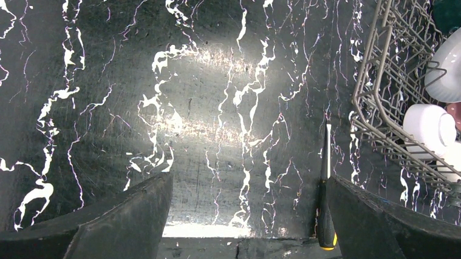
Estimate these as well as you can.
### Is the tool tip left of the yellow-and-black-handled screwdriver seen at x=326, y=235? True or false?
true

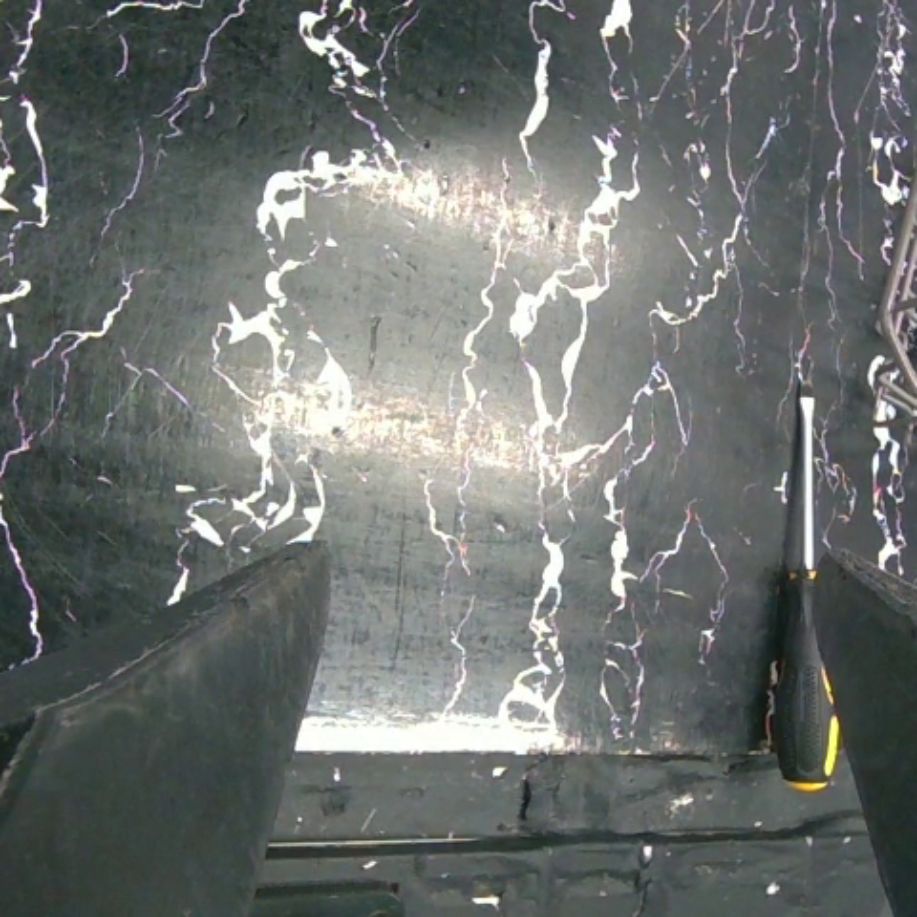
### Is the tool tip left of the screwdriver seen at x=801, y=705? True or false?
true

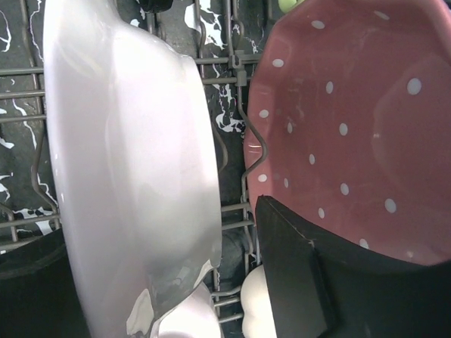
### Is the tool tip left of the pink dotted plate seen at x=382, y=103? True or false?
true

